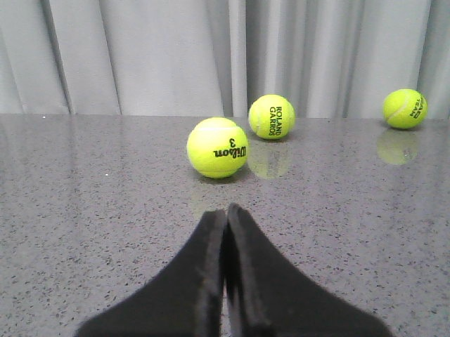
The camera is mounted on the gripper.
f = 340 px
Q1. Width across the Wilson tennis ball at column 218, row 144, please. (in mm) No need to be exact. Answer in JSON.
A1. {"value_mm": 65}

